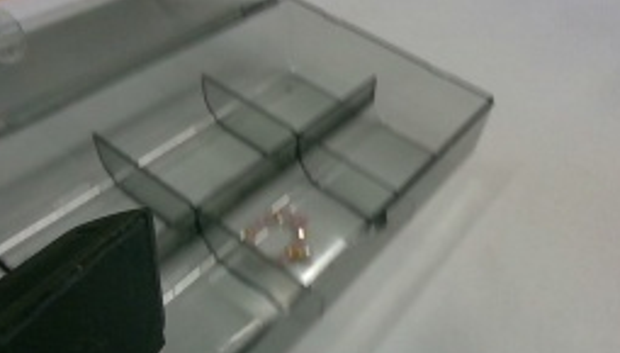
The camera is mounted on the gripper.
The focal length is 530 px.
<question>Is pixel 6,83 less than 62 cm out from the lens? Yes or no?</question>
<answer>Yes</answer>
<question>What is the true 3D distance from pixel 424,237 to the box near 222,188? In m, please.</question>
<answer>0.091 m</answer>
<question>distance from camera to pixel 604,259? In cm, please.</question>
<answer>22.8 cm</answer>
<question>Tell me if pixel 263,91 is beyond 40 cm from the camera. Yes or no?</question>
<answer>No</answer>
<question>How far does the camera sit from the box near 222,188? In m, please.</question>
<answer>0.233 m</answer>
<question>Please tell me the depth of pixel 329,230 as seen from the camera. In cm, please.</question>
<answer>22.9 cm</answer>
